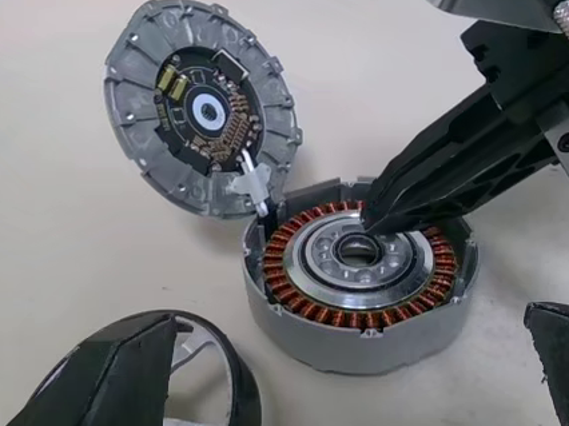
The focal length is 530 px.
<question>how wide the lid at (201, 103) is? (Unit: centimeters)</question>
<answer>9 cm</answer>
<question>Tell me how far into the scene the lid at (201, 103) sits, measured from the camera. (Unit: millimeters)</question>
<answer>214 mm</answer>
